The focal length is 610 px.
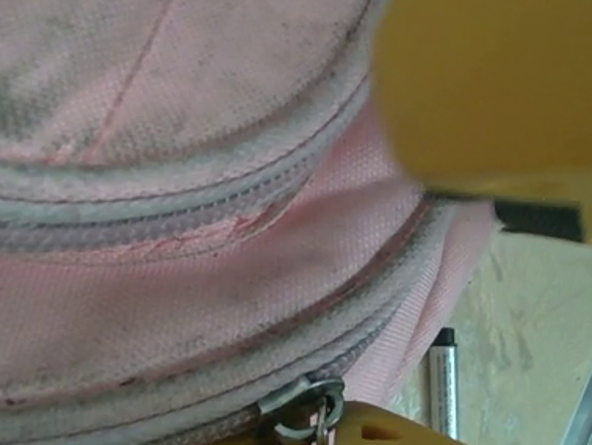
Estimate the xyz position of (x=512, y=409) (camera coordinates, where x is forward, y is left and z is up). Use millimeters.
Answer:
(268, -96, -83)

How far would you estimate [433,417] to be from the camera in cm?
24.1

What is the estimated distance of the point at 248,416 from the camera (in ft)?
0.262

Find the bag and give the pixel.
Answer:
(133, 151)

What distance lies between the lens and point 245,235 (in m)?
0.084

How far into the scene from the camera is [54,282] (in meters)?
0.077

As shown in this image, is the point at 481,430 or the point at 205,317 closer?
the point at 205,317

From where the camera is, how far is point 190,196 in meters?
0.078

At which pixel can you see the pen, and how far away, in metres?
(444, 376), 0.244 metres

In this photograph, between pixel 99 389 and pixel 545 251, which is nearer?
pixel 99 389

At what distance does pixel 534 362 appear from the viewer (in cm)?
28.2

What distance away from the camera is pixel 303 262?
8.4cm

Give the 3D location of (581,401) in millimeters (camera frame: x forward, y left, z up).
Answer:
(297, -141, -88)

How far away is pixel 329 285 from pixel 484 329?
202 mm

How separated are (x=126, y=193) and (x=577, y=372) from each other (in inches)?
11.28

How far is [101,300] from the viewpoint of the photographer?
0.252 feet

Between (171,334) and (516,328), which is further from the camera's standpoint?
(516,328)

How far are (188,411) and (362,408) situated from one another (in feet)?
0.083
